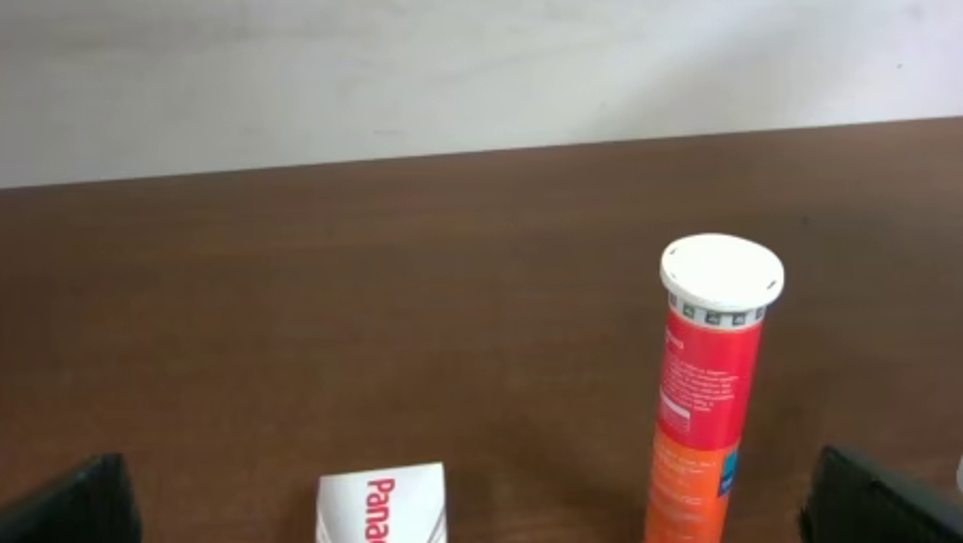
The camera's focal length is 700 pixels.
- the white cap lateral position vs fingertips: 7.2 centimetres right.
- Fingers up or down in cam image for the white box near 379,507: Down.
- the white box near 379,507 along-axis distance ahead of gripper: 12.0 centimetres.
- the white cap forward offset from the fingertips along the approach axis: 10.3 centimetres.
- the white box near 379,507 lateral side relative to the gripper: Left.
